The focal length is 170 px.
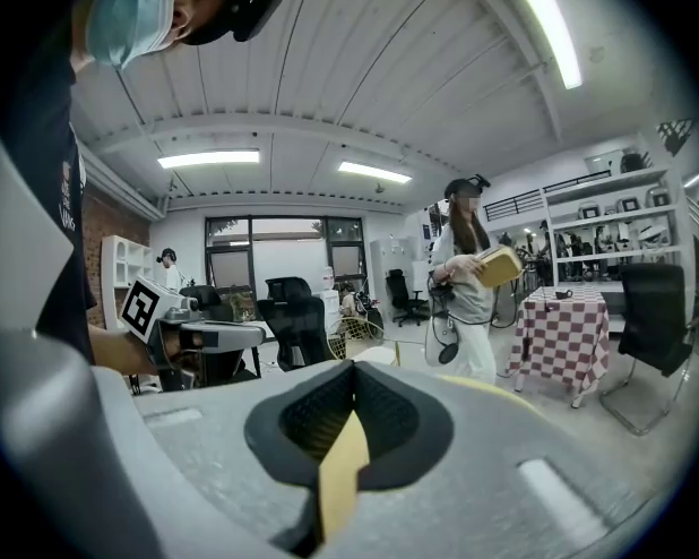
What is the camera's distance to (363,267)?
14.450 feet

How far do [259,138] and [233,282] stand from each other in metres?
2.782

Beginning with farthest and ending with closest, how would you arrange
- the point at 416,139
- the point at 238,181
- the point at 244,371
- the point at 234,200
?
1. the point at 234,200
2. the point at 238,181
3. the point at 416,139
4. the point at 244,371

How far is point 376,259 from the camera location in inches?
157.09

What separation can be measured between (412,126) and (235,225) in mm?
3786

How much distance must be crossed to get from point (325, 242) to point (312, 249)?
1.155ft

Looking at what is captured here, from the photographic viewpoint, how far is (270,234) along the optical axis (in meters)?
3.556

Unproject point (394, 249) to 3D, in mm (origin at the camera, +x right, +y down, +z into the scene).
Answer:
(1064, -713, 3942)

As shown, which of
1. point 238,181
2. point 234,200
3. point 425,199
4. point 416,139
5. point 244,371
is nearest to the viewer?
point 244,371

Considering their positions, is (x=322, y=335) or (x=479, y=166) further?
(x=479, y=166)

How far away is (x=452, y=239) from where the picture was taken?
0.866 meters

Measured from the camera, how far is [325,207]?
3768 mm

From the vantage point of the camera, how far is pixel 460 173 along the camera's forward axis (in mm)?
2799

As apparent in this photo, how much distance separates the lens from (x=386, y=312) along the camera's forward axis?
3795 millimetres

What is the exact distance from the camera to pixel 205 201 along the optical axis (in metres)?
2.691

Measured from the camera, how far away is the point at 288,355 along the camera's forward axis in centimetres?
125.5

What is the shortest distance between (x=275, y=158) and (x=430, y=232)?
4854 mm

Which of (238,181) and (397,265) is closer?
(238,181)

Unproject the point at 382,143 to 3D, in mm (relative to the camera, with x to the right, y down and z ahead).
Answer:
(463, -1909, 1975)

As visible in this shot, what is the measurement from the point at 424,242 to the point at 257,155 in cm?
486.7

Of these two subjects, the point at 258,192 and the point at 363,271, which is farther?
the point at 363,271

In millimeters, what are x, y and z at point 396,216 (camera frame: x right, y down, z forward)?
(1349, -1805, 4625)

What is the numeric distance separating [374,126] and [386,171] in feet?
2.130
